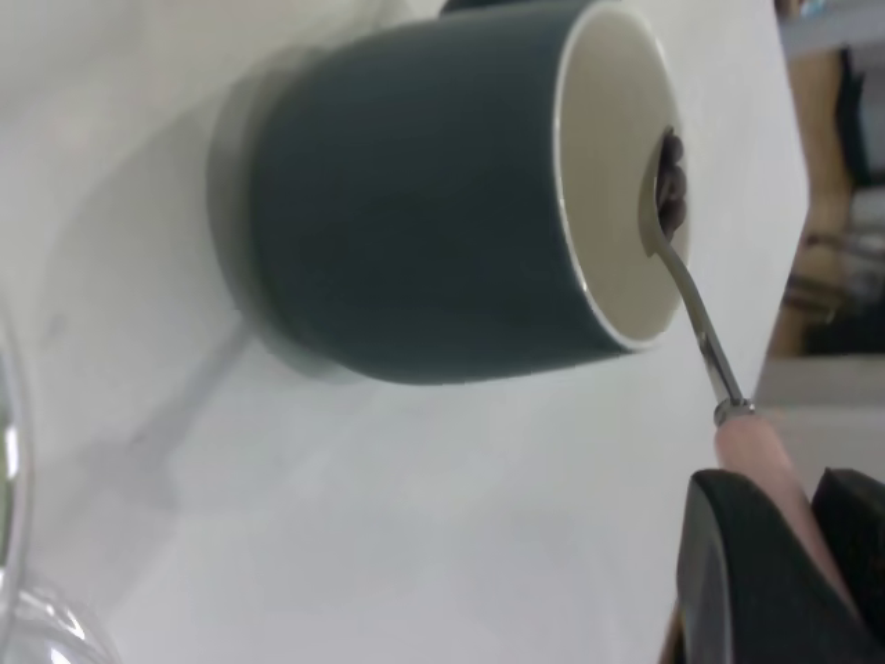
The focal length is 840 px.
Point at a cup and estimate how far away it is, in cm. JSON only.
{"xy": [447, 172], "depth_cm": 17.5}
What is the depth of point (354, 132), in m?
0.19
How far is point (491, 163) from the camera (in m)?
0.17
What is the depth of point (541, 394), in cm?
34.1
